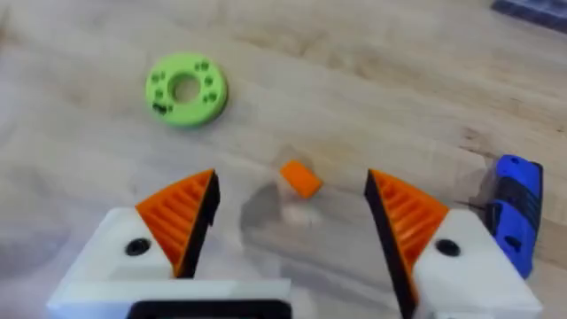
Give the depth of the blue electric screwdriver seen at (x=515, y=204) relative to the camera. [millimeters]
329mm
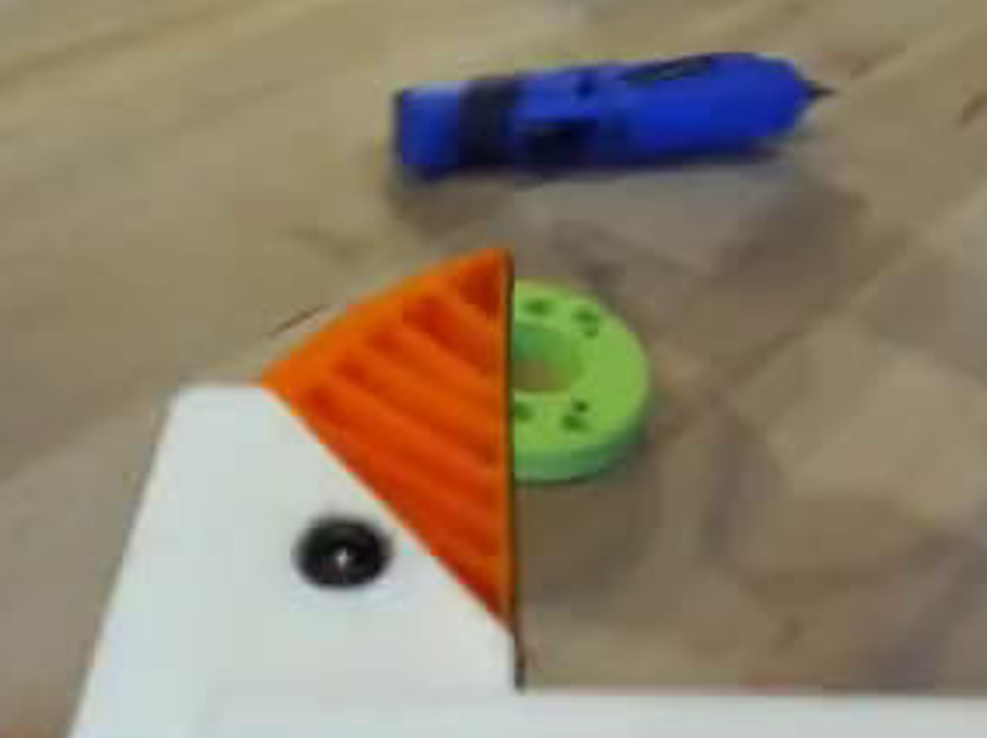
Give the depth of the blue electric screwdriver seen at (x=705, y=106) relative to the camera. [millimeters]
587mm
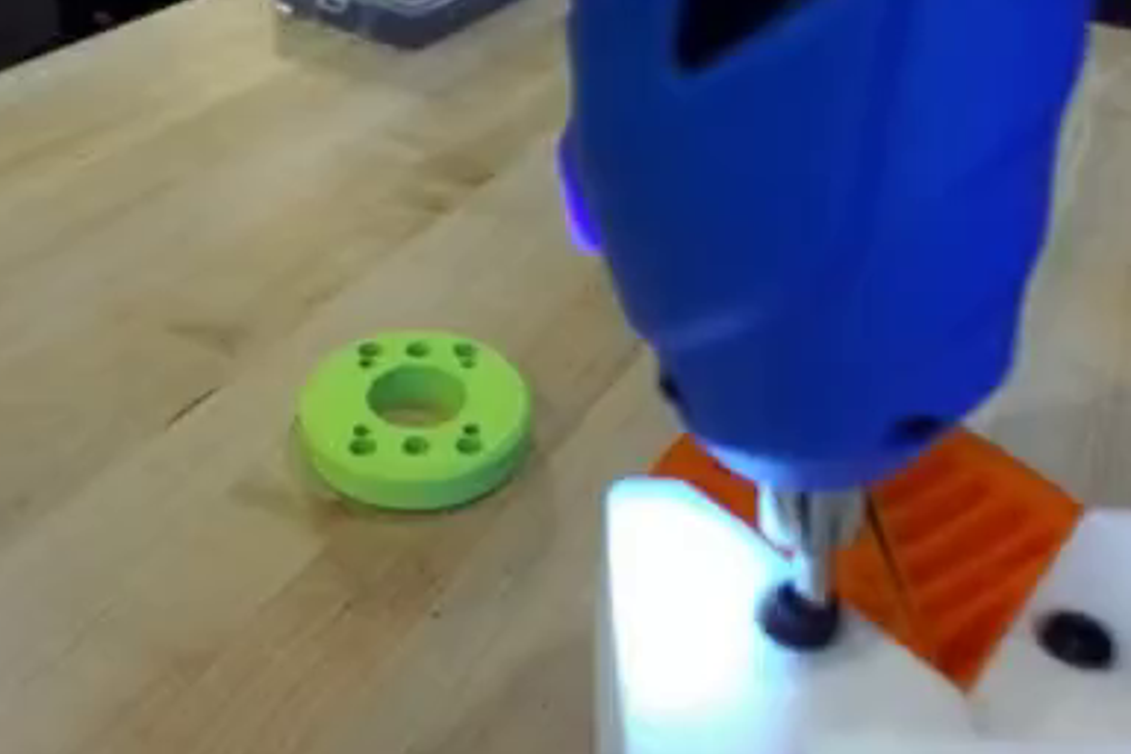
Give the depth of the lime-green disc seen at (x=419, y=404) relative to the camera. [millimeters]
430mm
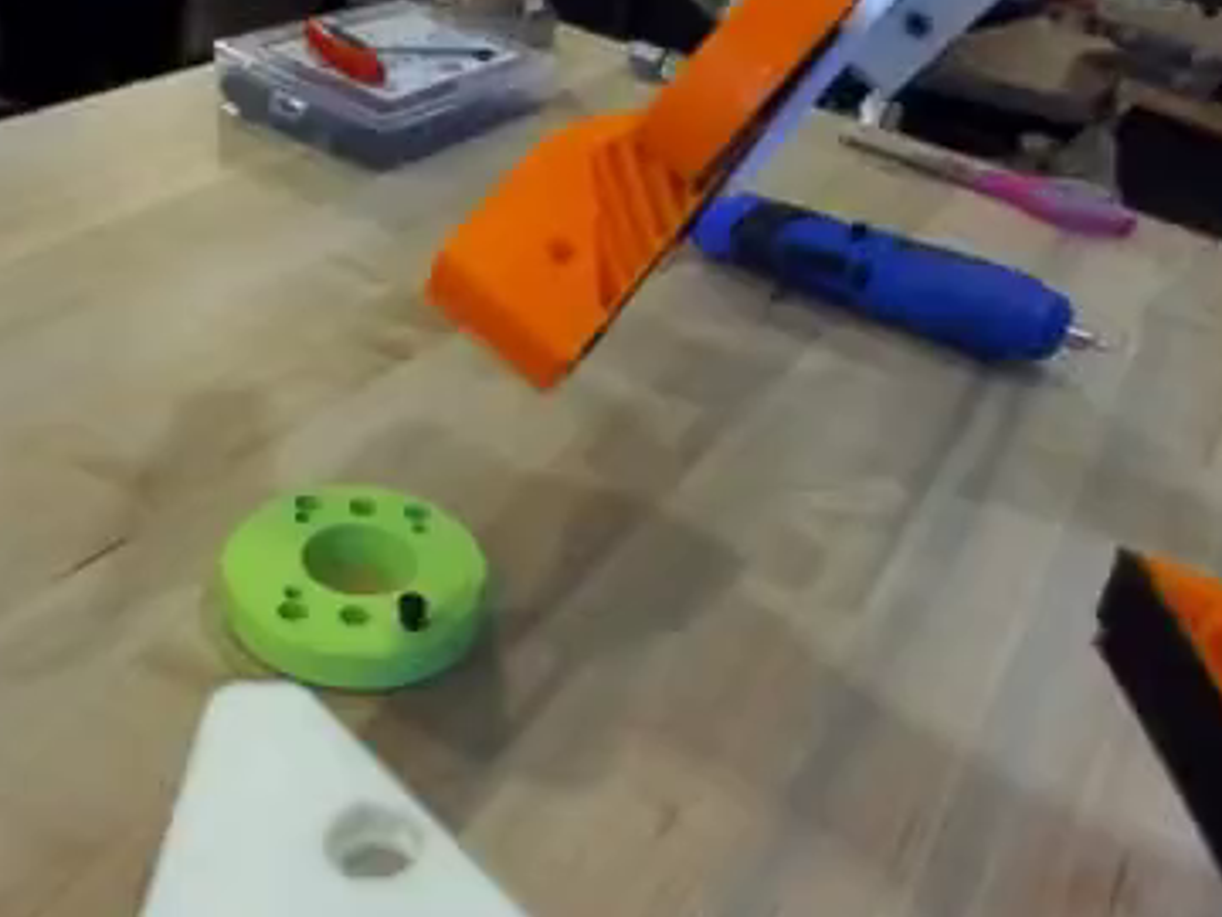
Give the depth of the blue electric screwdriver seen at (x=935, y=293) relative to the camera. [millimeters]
631mm
